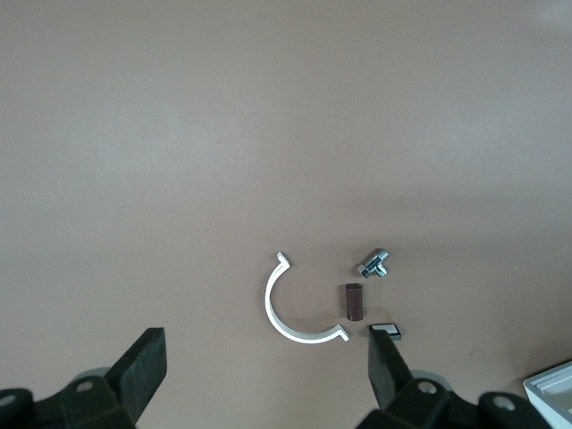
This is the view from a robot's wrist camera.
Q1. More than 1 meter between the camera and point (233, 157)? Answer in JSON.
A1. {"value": false}

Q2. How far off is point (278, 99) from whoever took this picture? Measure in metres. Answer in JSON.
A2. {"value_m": 0.584}

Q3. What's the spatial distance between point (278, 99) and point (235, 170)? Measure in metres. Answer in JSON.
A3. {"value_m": 0.140}

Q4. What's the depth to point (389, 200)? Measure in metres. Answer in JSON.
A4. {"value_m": 0.609}

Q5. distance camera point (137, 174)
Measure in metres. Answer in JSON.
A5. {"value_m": 0.601}

